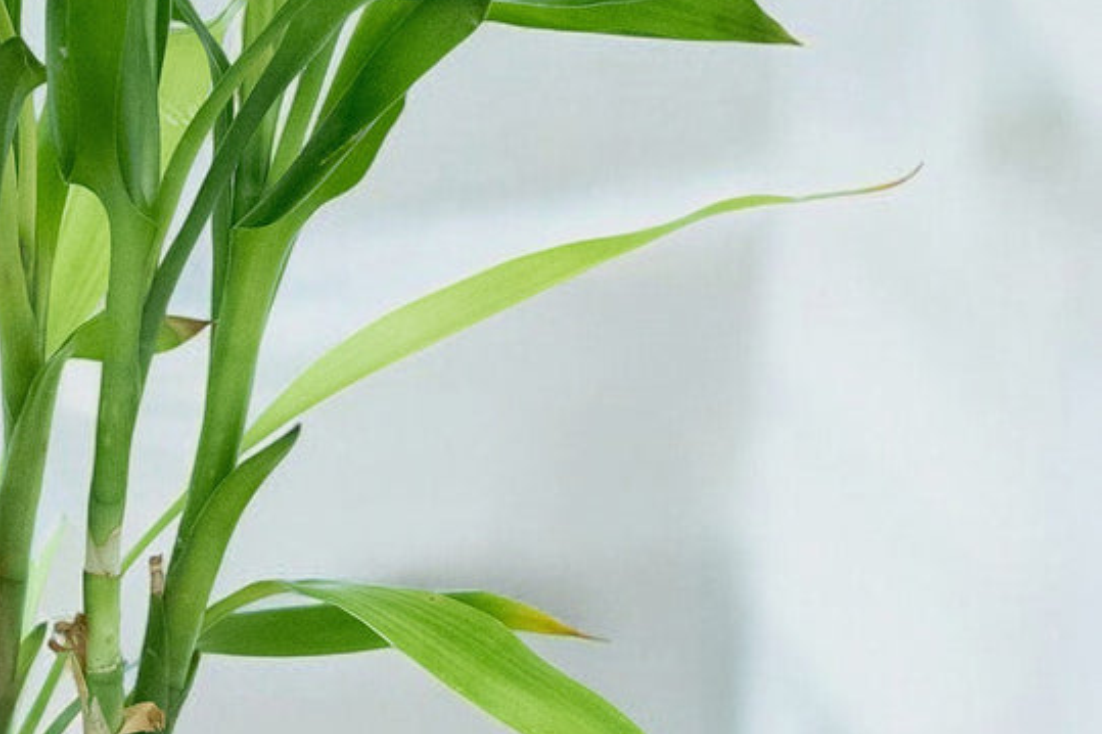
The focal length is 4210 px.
Operator: From the camera, how far is the light green leaf seen at (493, 297)?
Robot: 0.678 metres
Operator: quick q: point (117, 60) under 2 metres from the cam? (Y/N)
Robot: Y
Operator: Can you tell how far point (76, 72) is from the camera?
Robot: 0.633 metres
